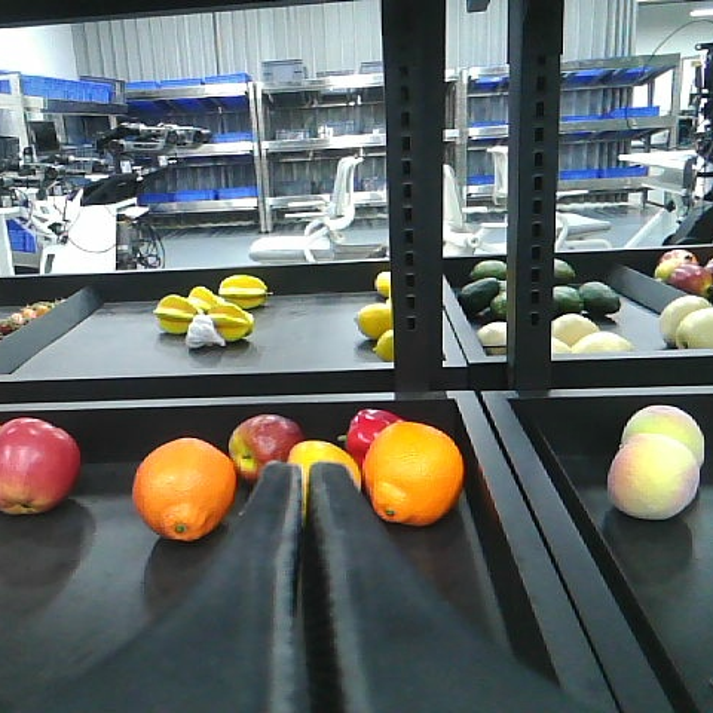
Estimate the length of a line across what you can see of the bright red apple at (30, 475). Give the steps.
Real span ≈ 9.3 cm
Opposite edges: (30, 418), (30, 513)
Apparent span = 513 − 418 = 95 px
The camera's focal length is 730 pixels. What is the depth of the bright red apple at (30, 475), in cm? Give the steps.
Distance = focal length × real span ÷ apparent span = 730 × 9.3 ÷ 95 = 71.5 cm
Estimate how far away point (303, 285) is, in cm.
159.3
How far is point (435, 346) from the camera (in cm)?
83.5
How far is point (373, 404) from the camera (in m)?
0.82
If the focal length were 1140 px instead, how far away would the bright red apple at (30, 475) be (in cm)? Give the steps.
Distance = focal length × real span ÷ apparent span = 1140 × 9.3 ÷ 95 = 111.6 cm
